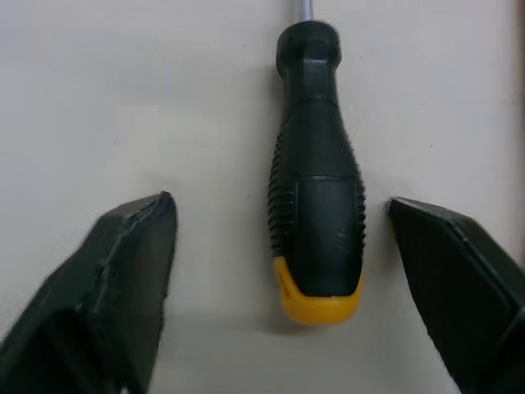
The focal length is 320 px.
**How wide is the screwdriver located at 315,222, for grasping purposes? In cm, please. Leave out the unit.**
2.4

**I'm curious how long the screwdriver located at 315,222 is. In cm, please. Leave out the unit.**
8.7

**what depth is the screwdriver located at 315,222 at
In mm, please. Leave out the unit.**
80

